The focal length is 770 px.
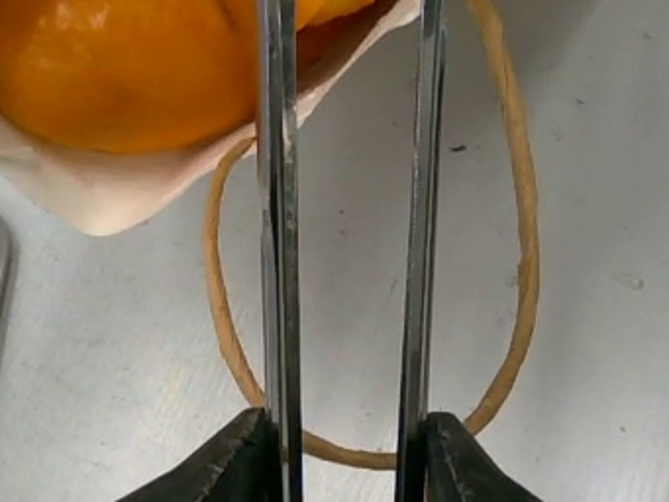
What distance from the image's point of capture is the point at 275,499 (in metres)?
0.119

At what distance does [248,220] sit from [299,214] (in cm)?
2.5

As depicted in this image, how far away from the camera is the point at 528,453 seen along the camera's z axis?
0.312 metres

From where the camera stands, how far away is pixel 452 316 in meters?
0.343

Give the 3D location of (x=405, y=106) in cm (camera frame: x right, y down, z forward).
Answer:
(3.6, -7.1, 39.4)

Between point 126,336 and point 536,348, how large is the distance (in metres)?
0.188

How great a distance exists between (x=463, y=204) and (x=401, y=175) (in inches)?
1.35

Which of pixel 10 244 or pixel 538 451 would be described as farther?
pixel 10 244

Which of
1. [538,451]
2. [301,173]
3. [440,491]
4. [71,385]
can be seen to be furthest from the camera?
[301,173]

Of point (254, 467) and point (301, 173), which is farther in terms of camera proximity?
point (301, 173)

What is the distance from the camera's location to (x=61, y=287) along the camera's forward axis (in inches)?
14.96

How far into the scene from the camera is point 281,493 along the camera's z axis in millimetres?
133

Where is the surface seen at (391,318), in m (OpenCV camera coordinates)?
(0.026, 0.031, 0.347)

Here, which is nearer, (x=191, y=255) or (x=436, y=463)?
(x=436, y=463)

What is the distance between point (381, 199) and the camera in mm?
374

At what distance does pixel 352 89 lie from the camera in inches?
15.87

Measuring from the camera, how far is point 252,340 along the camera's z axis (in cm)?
35.3

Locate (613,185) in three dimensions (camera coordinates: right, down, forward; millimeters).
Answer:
(130, -31, 359)

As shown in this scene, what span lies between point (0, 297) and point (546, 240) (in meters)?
0.262

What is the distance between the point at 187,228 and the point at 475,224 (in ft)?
0.457

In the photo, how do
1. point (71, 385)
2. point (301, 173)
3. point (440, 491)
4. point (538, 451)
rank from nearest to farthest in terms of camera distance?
1. point (440, 491)
2. point (538, 451)
3. point (71, 385)
4. point (301, 173)

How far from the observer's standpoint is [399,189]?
37.5cm

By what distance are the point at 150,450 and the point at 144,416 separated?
0.052 ft
